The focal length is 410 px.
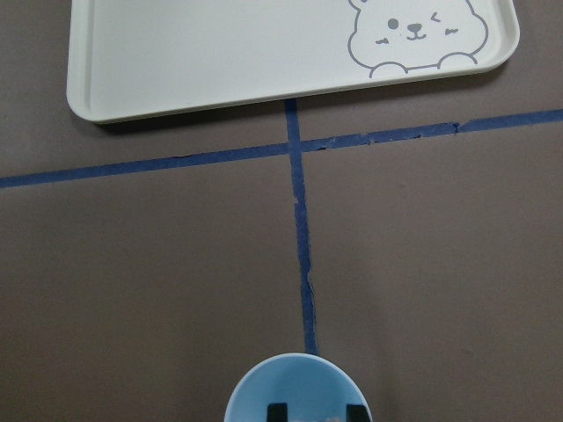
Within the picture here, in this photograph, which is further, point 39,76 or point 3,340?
point 39,76

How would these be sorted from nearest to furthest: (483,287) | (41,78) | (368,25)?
(483,287) < (368,25) < (41,78)

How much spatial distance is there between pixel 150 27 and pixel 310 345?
31.3cm

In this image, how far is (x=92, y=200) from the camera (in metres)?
0.344

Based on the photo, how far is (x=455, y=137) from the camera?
0.317 metres

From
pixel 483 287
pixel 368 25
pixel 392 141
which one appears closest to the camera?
pixel 483 287

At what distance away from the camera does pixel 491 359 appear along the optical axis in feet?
0.915

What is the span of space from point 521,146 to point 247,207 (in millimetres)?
215

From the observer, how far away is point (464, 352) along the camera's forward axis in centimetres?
28.2

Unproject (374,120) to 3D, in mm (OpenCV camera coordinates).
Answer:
(74, -72, 328)

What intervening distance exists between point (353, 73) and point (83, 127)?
24.0cm

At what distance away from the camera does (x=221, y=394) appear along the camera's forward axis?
0.972 feet

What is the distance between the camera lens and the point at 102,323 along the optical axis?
0.320 meters

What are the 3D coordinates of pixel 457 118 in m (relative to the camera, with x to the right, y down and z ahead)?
(0.138, -0.072, 0.320)

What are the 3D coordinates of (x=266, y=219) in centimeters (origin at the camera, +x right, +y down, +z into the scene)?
(-1.3, 0.8, 32.1)

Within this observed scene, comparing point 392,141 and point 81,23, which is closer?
point 392,141

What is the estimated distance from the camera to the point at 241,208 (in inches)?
12.83

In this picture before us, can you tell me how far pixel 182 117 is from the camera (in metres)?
0.351

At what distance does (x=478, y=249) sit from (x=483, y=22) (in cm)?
18.8

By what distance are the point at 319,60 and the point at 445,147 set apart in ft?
0.415

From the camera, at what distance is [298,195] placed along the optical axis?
0.322m

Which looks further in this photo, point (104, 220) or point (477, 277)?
point (104, 220)

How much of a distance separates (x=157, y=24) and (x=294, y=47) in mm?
132
